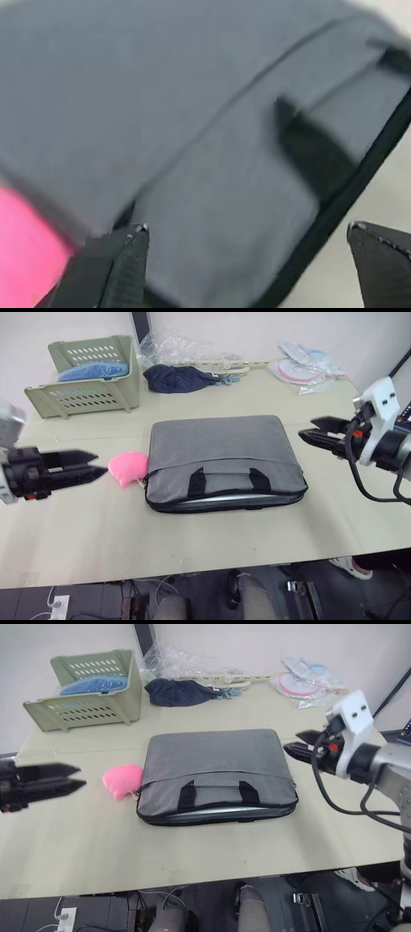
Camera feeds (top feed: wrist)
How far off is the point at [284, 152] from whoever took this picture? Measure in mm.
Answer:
Roughly 295 mm.
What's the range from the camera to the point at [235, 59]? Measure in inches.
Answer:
Roughly 13.3 in.
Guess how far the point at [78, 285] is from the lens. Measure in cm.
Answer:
Roughly 6.8 cm.
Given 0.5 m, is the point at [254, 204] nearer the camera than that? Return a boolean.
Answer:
True
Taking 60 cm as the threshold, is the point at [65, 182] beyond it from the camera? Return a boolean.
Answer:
False
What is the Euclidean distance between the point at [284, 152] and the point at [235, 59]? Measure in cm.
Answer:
Roughly 8.4 cm.
